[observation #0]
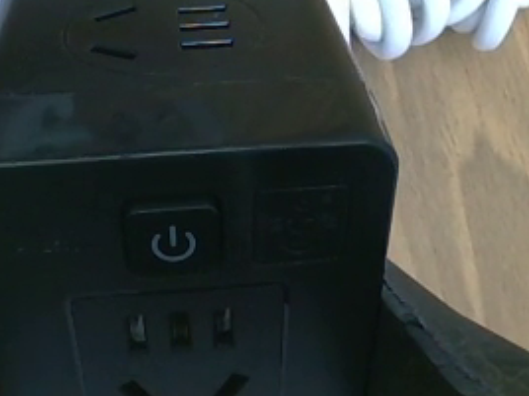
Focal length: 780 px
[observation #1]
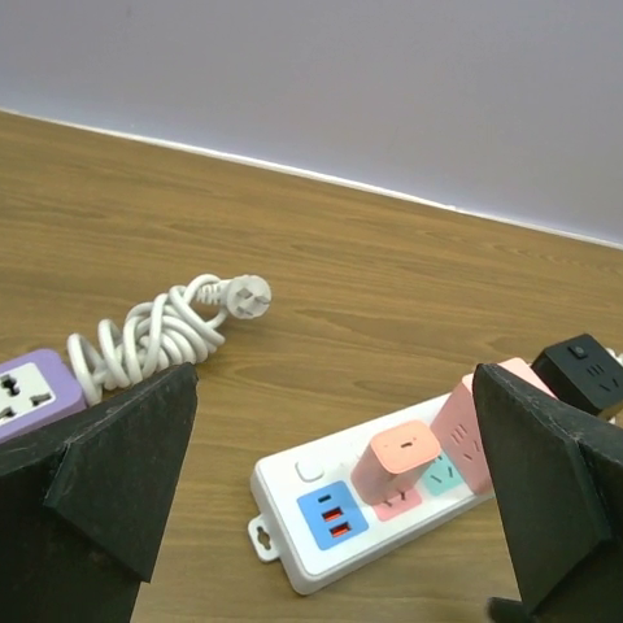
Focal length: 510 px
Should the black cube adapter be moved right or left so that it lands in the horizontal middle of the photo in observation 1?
Left
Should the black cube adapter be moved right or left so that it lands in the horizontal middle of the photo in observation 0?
Right
